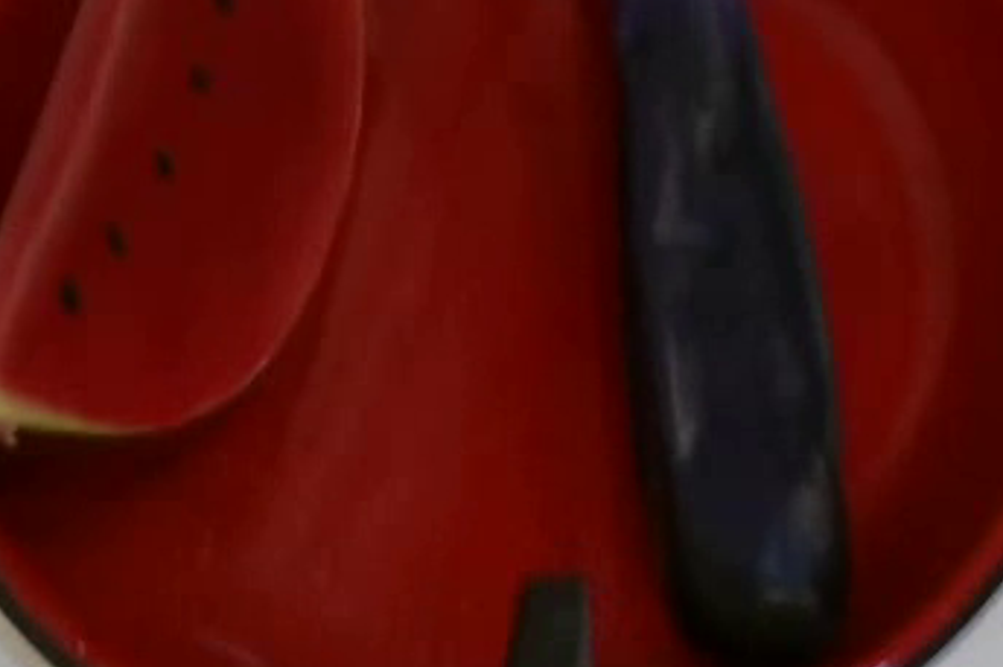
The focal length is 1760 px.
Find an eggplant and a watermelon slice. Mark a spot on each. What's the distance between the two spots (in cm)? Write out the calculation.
Eggplant: pixel (727, 330), depth ≈ 33.9 cm
Watermelon slice: pixel (170, 214), depth ≈ 32.5 cm
Offset in the image plane ≈ 10.5 cm
Depth offset = 33.9 − 32.5 = 1.4 cm
Straight-line distance = √(offset in the image plane² + depth offset²) = √(10.5² + 1.4²) = 10.6 cm
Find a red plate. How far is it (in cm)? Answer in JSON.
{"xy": [281, 578], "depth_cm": 35.6}
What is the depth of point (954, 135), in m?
0.38
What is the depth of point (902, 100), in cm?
39.1
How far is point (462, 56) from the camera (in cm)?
40.1
